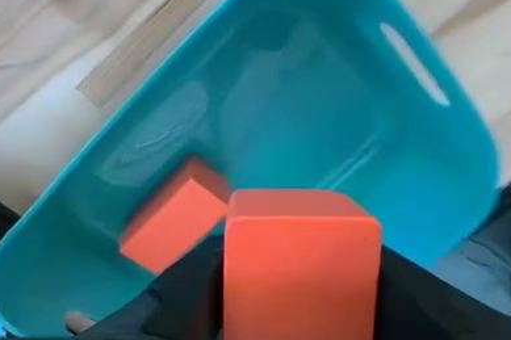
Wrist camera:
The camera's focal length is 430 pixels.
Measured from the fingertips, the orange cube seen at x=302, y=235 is 3cm away.
